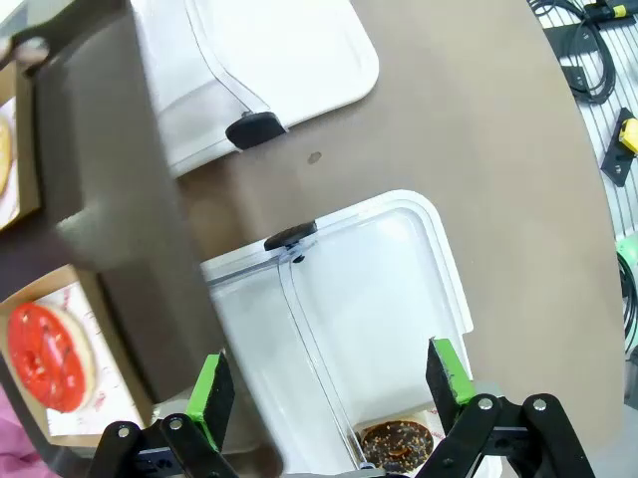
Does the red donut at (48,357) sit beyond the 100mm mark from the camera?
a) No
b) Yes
b
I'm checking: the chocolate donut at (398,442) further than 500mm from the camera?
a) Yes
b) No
b
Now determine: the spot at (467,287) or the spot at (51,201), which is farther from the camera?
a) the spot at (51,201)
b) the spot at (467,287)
b
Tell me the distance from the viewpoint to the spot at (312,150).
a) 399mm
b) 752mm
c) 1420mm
a
